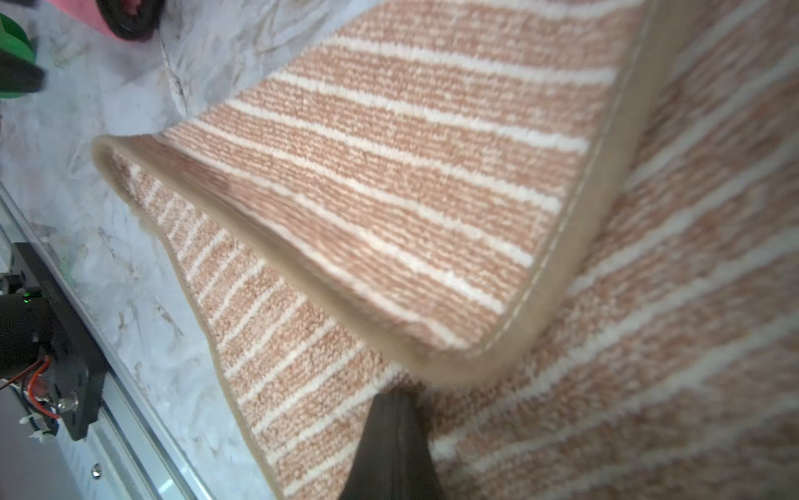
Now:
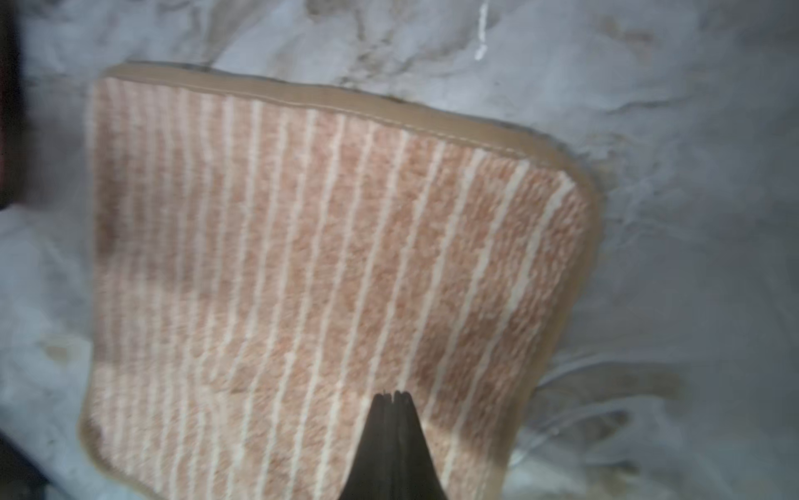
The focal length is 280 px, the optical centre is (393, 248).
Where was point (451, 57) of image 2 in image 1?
out of view
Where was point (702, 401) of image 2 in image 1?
out of view
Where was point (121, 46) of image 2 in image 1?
out of view
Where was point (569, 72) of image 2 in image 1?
out of view
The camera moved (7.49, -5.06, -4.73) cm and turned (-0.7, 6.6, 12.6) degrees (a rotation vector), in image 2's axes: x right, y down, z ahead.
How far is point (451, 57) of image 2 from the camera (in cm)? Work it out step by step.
Match in image 1: out of view, so can't triangulate
Depth ≈ 9.6 cm
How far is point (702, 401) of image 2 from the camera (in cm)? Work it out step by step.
Match in image 1: out of view, so can't triangulate
Depth ≈ 8.3 cm
